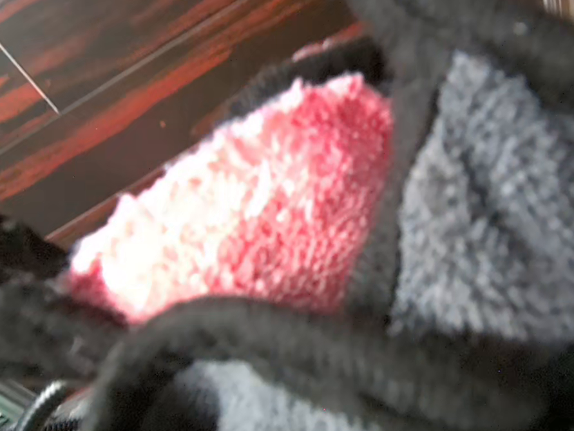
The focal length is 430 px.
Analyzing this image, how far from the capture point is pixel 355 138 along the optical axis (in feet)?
0.201

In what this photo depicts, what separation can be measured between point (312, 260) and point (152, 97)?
570 mm

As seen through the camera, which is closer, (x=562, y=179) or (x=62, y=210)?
(x=562, y=179)

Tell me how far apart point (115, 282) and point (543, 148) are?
0.062 metres

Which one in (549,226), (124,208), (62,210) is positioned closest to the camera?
(549,226)

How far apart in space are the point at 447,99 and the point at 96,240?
0.057 m

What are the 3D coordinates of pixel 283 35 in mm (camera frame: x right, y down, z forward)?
(1, -209, 570)

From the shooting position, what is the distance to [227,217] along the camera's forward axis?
0.203 feet

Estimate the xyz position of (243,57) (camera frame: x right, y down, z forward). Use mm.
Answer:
(-50, -185, 577)

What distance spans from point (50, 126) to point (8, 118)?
44 mm

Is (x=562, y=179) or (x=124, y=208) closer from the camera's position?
(x=562, y=179)

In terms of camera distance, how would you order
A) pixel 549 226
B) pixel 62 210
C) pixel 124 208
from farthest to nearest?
pixel 62 210
pixel 124 208
pixel 549 226

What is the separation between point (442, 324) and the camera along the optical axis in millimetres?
50

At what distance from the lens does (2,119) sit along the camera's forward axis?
57.3cm

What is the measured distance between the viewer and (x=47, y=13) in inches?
20.78

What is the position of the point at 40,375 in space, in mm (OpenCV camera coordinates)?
(-38, 24, 71)

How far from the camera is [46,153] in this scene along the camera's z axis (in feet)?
1.965

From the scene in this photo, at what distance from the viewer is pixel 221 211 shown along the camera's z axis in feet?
0.204

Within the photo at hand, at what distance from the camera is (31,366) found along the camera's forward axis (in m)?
0.071

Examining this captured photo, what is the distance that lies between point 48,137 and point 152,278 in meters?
0.599

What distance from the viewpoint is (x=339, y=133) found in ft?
0.201

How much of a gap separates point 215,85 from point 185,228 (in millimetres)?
552
